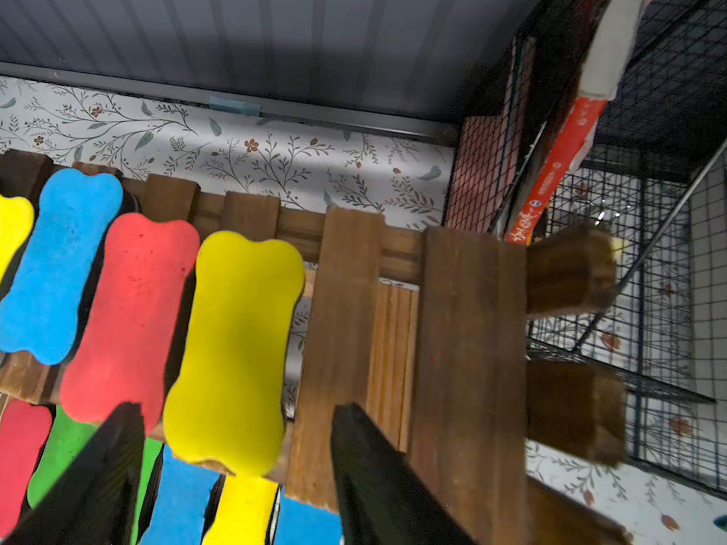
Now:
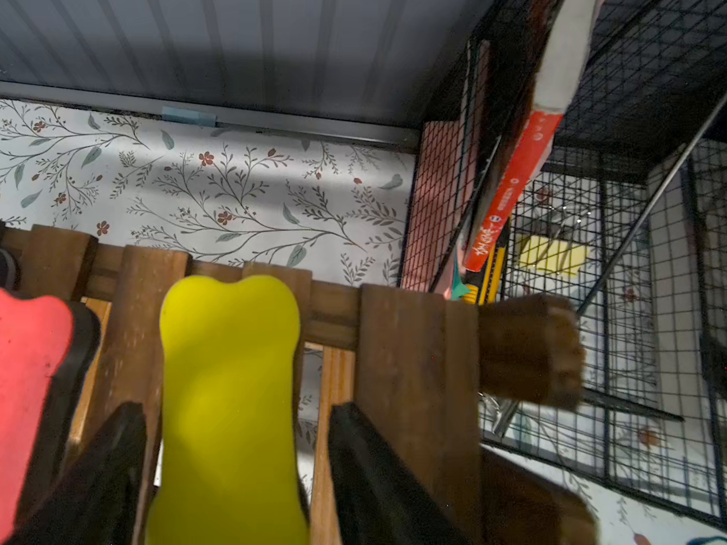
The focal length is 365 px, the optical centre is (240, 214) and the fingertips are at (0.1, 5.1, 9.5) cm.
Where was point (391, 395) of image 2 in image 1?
[451, 312]
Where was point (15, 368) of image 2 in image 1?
[158, 271]
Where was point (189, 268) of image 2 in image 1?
[280, 211]
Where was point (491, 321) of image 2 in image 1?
[538, 254]
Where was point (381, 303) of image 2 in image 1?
[444, 241]
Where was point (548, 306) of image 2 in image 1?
[589, 229]
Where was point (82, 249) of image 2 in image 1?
[191, 194]
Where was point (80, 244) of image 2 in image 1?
[189, 191]
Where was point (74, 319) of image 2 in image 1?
[200, 238]
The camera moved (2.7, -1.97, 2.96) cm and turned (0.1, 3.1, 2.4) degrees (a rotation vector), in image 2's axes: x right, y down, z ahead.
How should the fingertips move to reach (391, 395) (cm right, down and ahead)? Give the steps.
In image 1: (451, 312)
Lens distortion: small
Without the rotation = (451, 312) rotated by (-0.1, -3.1, -2.4) degrees = (429, 302)
Shift in y = 302 - 395 = -93 px
Pixels from centre = 302 - 214 = 88 px
Depth = (focal length × move down - pixels from centre × move ahead) / shift = (365 × (-1.97) - 88 × 2.96) / (-93) = (-719.05 - 260.48) / (-93) = -979.53 / (-93) = 10.5 cm
Right of the camera ≈ 4.4 cm
Down from the camera ≈ 4.9 cm
Offset = (right, down, depth) - fingertips = (4.4, 4.9, 10.5) - (0.1, 5.1, 9.5) = (4.3, -0.2, 1.0) cm
Would the fingertips close on that exact spot? maybe
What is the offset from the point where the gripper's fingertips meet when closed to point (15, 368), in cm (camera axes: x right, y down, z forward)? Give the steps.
In image 1: (158, 271)
Lens distortion: small
Without the rotation = (158, 271) rotated by (-0.1, -3.1, -2.4) degrees = (139, 276)
Shift in x = 139 - 15 = 124 px
Pixels from centre = 139 - 240 = -101 px
Depth = (focal length × move right - pixels from centre × move ahead) / shift = (365 × 2.7 - (-101) × 2.96) / 124 = (985.5 - (-298.96)) / 124 = 1284.46 / 124 = 10.4 cm
Right of the camera ≈ -6.4 cm
Down from the camera ≈ 4.1 cm
Offset = (right, down, depth) - fingertips = (-6.4, 4.1, 10.4) - (0.1, 5.1, 9.5) = (-6.5, -1.0, 0.9) cm
Would the fingertips close on that exact spot? no
